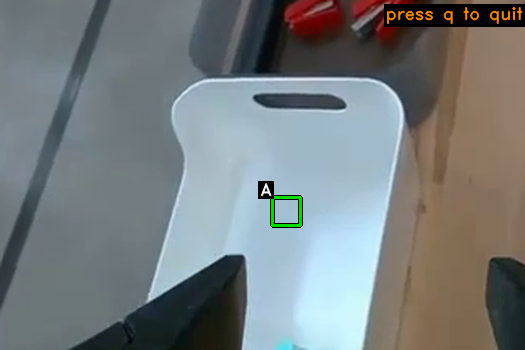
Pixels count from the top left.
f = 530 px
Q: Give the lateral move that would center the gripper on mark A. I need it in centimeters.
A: 3.4 left
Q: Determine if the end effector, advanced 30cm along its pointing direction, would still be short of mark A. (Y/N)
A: N
